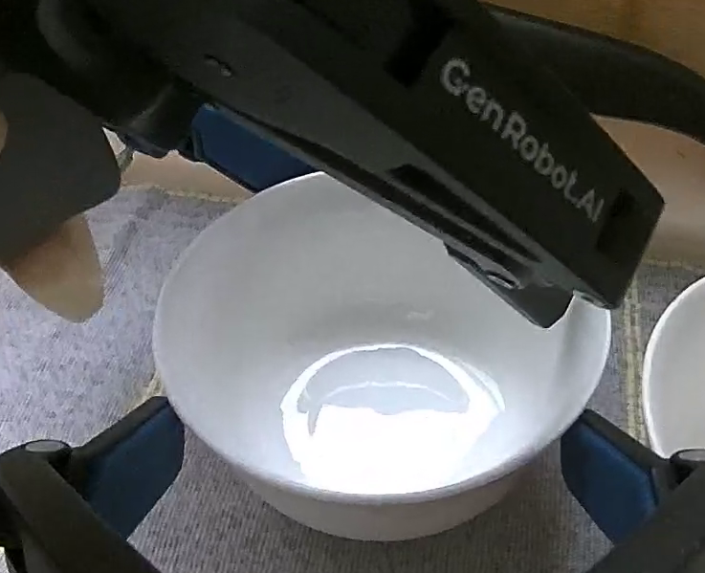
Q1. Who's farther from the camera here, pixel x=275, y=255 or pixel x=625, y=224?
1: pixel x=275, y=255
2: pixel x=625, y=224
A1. 1: pixel x=275, y=255

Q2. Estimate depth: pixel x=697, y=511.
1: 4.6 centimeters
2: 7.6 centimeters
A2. 2: 7.6 centimeters

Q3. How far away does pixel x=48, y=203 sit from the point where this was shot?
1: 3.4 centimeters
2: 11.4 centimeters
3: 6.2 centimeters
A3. 2: 11.4 centimeters

